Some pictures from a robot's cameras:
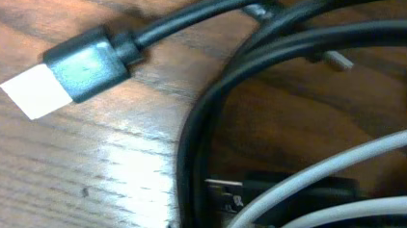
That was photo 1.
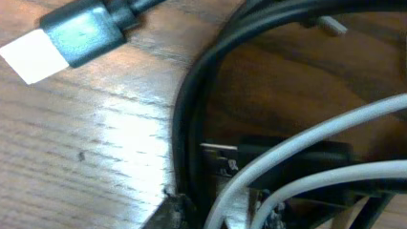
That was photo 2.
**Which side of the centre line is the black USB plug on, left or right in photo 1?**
left

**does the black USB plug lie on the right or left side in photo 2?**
left

